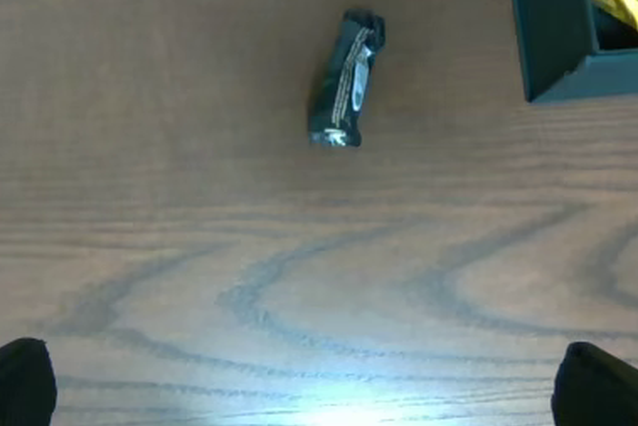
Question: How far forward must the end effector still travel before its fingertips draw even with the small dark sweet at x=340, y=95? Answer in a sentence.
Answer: Along the gripper's pointing direction, the small dark sweet at x=340, y=95 lies ahead of the fingertips by 23.2 cm.

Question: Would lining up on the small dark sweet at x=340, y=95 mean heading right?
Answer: yep

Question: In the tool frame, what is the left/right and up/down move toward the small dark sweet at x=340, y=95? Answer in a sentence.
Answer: The alignment correction needed for the small dark sweet at x=340, y=95 in gripper coordinates is 2.4 cm to the right and 2.3 cm down.

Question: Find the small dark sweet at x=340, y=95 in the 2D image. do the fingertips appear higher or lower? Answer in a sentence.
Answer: The fingertips are lower in the 2D image.

